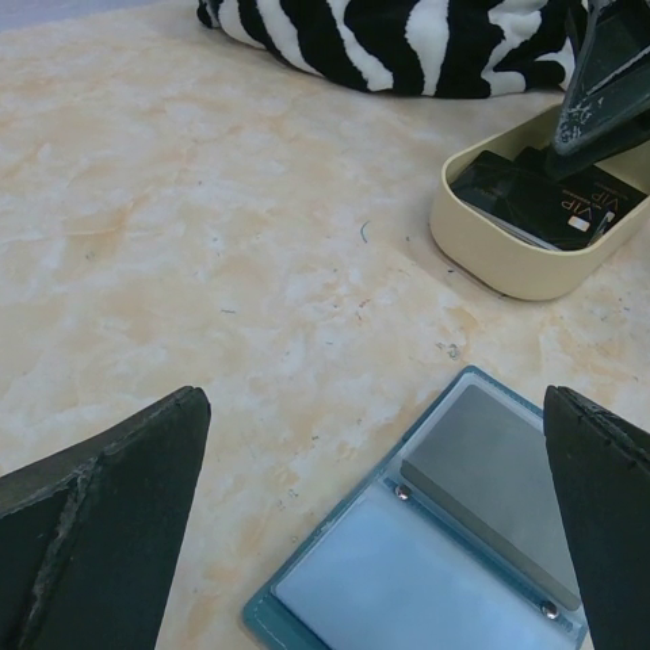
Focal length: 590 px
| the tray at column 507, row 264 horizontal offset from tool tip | 2.9 in right. |
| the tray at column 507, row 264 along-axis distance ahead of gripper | 5.9 in. |
